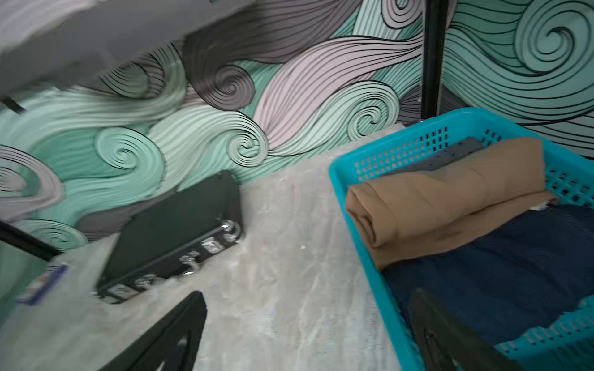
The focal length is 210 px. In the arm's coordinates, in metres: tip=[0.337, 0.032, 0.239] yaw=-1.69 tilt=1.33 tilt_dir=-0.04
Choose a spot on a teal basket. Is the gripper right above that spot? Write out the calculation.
Teal basket: pixel (402, 136)
Where the gripper would land: below the picture
Error right in the picture ~ 0.147 m
Error up in the picture ~ 0.294 m
Picture right, in the arm's axes = (cos(yaw), sin(yaw)) = (cos(-1.69), sin(-1.69)) = (-0.119, -0.993)
Picture up, in the arm's axes = (-sin(yaw), cos(yaw)) = (0.993, -0.119)
Move = error right * picture right + error up * picture up = 0.147 * (-0.119, -0.993) + 0.294 * (0.993, -0.119) = (0.274, -0.181) m
Goal = tip + move = (0.337, 0.032) + (0.274, -0.181) = (0.611, -0.149) m
Distance to move = sqrt(0.274**2 + (-0.181)**2) = 0.328 m
Lined up (within 0.02 m)? 0.328 >= 0.02, so no
